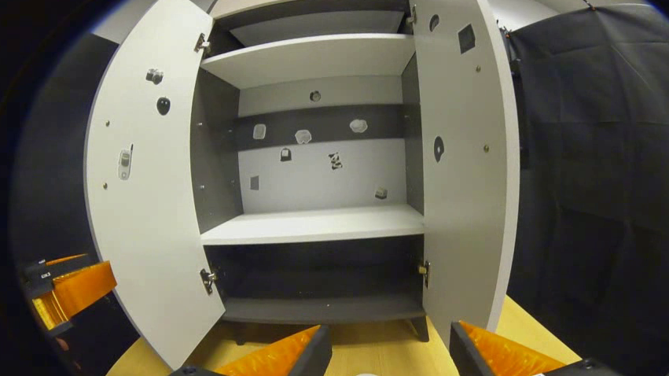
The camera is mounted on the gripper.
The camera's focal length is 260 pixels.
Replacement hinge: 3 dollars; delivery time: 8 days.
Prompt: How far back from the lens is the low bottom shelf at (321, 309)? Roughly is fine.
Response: roughly 49 centimeters

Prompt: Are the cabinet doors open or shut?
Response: Both cabinet doors are open.

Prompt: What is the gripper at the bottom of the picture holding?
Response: Nothing that can be seen.

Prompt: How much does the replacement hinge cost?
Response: The replacement hinge costs 3 dollars.

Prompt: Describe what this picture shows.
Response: A white and dark grey cabinet stands open with empty-looking shelves and small patches or stickers on its back panel and doors, with dark curtains at the sides and orange gripper fingers at the bottom.

